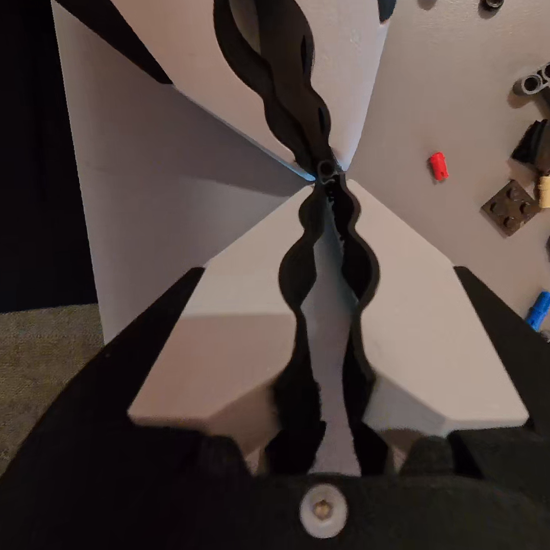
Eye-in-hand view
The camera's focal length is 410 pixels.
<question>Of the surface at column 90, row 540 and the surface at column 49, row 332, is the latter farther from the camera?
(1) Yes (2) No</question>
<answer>1</answer>
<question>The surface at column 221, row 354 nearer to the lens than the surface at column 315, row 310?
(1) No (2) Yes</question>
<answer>2</answer>
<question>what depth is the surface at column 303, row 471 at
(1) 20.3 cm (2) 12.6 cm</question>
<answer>1</answer>
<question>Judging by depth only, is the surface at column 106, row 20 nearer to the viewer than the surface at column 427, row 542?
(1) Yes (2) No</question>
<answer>2</answer>
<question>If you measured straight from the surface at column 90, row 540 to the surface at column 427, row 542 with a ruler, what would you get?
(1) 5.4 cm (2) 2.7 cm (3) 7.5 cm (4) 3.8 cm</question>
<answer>4</answer>
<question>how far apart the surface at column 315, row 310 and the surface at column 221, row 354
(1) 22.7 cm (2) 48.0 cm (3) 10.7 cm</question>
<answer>3</answer>
